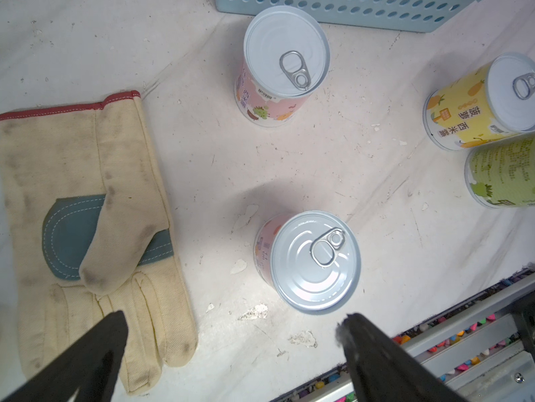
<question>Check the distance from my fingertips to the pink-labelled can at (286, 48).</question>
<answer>About 7.8 inches straight-line.</answer>
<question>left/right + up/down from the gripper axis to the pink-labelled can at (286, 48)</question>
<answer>Move the gripper 1.6 inches to the right and 4.2 inches up.</answer>
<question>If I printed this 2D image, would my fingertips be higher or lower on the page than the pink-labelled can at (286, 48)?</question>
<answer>The fingertips are lower in the 2D image.</answer>
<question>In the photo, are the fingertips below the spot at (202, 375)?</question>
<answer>No.</answer>
